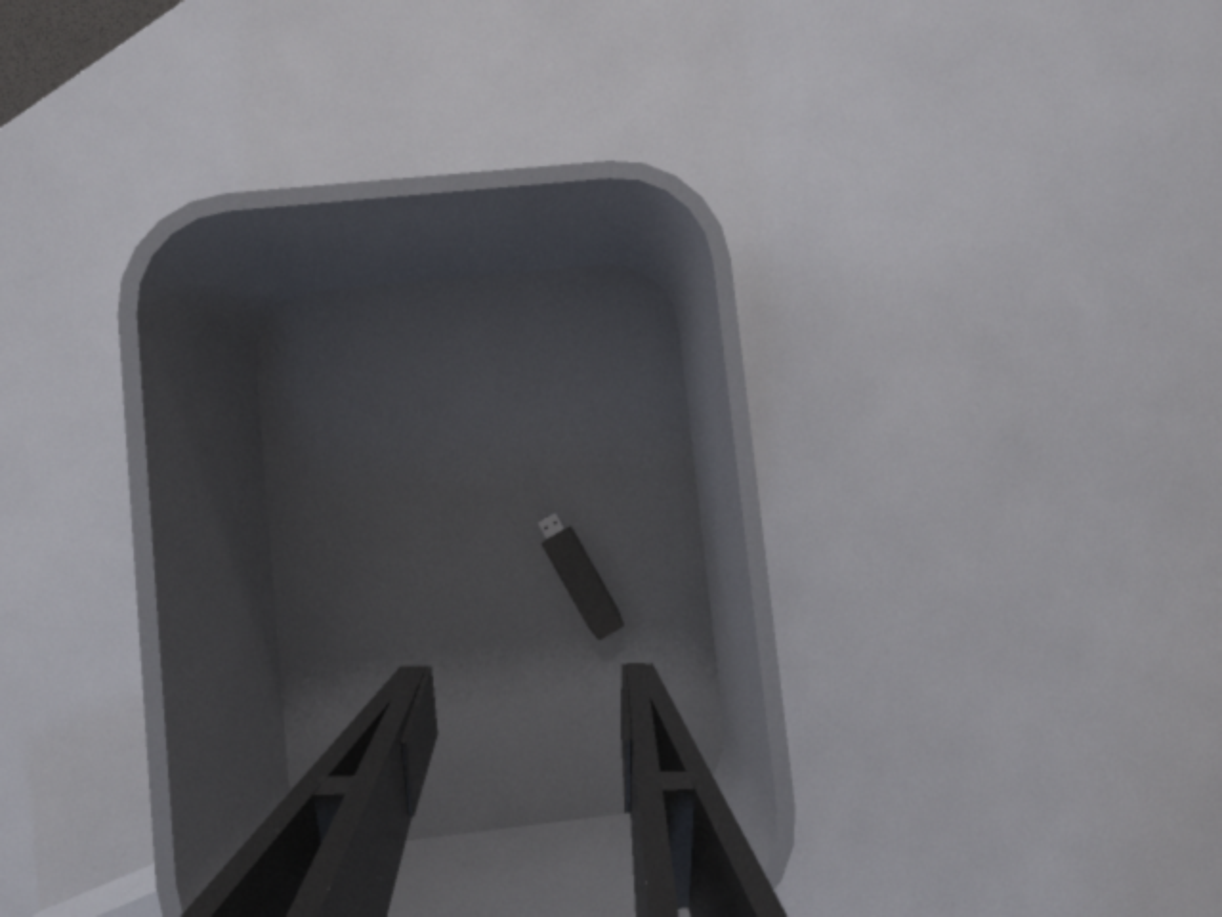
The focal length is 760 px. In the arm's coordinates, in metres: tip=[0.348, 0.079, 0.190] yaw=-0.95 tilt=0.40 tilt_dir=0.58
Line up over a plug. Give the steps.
Plug: pixel (579, 577)
Going straight down, the gripper lands at: (559, 585)
Error right in the picture ≈ 0.007 m
Error up in the picture ≈ 0.003 m
Picture right, in the arm's axes = (cos(yaw), sin(yaw)) = (cos(-0.95), sin(-0.95)) = (0.582, -0.813)
Picture up, in the arm's axes = (-sin(yaw), cos(yaw)) = (0.813, 0.582)
Move = error right · picture right + error up · picture up = 0.007 · (0.582, -0.813) + 0.003 · (0.813, 0.582) = (0.007, -0.004) m
Target = tip + move = (0.348, 0.079) + (0.007, -0.004) = (0.355, 0.075) m
Distance to move = √(0.007² + (-0.004)²) = 0.008 m
Lined up before the move (within 0.02 m)? 0.008 < 0.02, so yes
